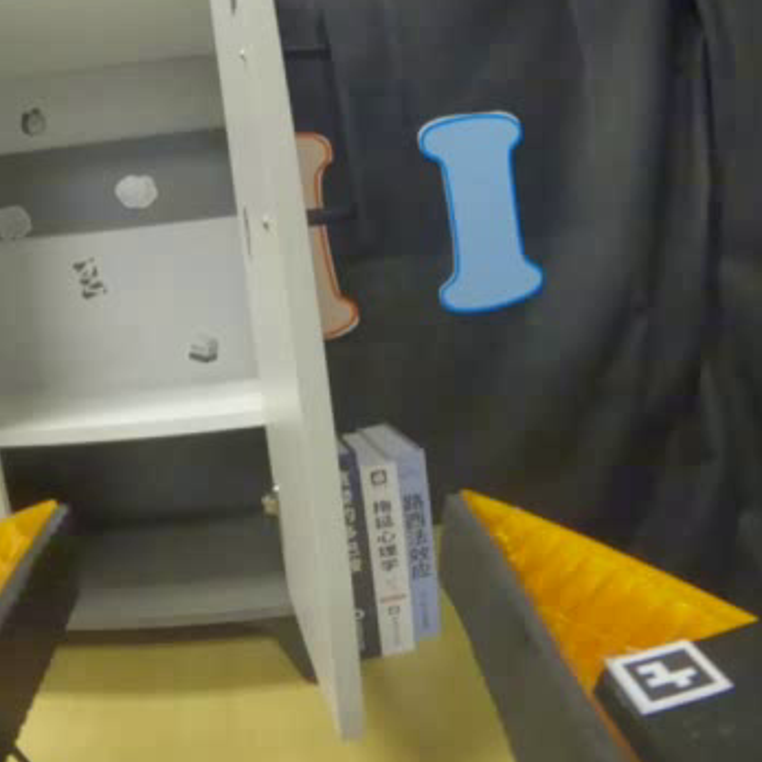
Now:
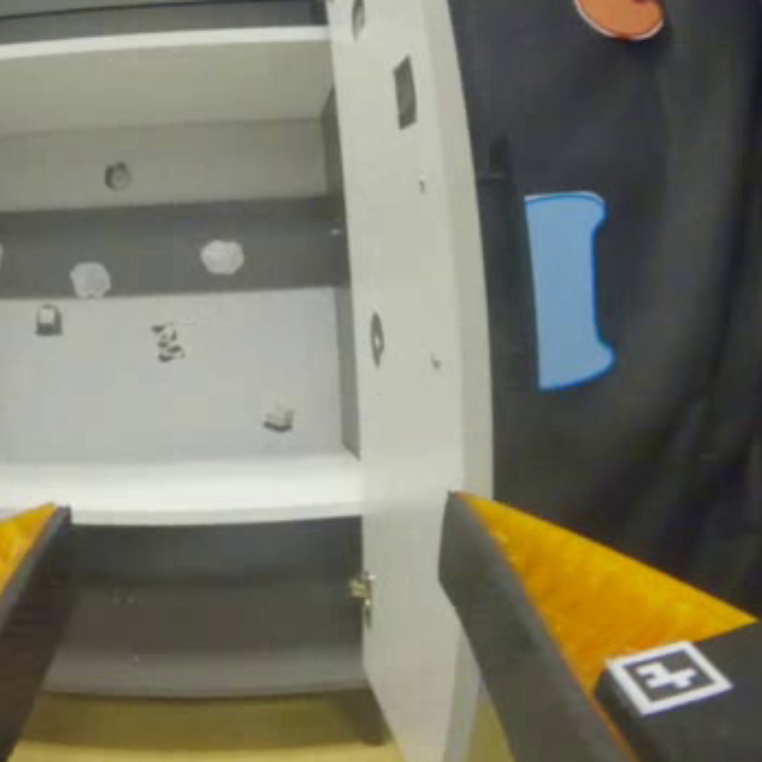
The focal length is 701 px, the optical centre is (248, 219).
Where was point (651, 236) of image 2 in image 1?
[571, 155]
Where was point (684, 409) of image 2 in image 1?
[623, 328]
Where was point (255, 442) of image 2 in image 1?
[182, 372]
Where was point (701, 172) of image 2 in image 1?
[619, 90]
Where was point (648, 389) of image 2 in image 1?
[582, 310]
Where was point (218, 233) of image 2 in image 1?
[130, 169]
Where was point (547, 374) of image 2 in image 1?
[470, 297]
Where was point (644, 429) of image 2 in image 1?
[582, 351]
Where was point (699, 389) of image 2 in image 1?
[637, 308]
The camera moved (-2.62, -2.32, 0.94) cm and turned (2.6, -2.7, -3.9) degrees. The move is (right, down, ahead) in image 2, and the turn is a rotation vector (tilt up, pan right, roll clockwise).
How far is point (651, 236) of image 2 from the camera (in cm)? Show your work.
Match in image 1: (571, 155)
Lens distortion: too large to triangulate
Depth ≈ 36.5 cm
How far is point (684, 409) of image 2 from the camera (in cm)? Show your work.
Match in image 1: (623, 328)
Lens distortion: too large to triangulate
Depth ≈ 35.2 cm
